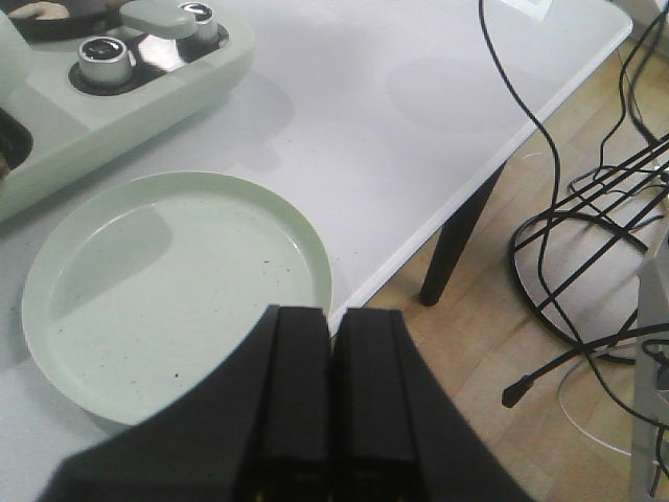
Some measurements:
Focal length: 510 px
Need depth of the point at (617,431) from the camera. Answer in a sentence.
That's 119.0 cm.
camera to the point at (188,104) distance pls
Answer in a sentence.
The depth is 39.8 cm.
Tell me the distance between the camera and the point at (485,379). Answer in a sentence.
That's 122.1 cm.
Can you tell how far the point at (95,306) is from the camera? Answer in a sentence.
It's about 31.9 cm away.
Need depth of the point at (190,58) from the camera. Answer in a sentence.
I'd estimate 40.1 cm.
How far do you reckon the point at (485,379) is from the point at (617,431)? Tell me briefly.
Somewhere around 31.5 cm.
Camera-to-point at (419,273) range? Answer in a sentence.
The point at (419,273) sits about 138.6 cm away.
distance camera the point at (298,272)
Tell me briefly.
Estimated at 35.8 cm.
